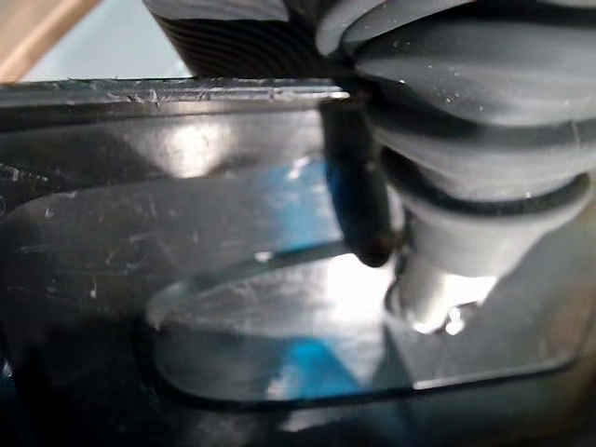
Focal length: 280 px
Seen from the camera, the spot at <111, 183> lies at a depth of 80 millimetres.
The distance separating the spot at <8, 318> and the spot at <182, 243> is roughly 55 millimetres.
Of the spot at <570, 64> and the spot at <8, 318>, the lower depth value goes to the spot at <570, 64>.
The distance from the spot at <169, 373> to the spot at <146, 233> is 63 millimetres.
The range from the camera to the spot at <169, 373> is 115 millimetres.
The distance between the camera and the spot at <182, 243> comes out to 93 millimetres.
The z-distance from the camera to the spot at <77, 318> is 95 millimetres.
